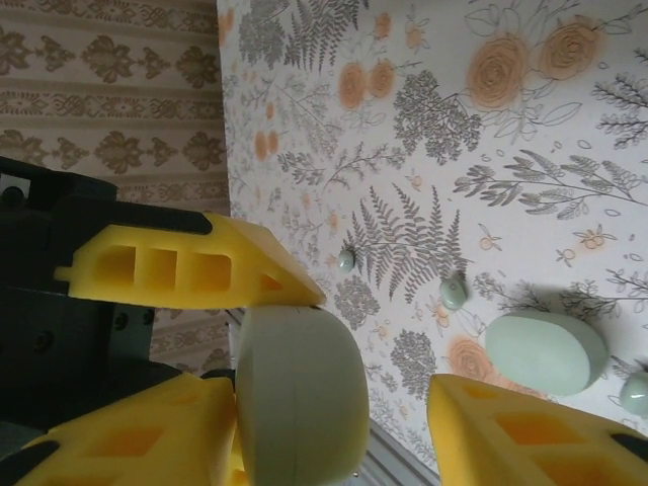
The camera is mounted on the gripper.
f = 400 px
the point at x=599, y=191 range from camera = 19.6 centimetres
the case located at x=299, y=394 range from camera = 7.8 centimetres
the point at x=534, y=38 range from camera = 21.3 centimetres
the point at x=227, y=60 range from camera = 60.2 centimetres
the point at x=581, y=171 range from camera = 20.2 centimetres
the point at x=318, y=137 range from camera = 41.3 centimetres
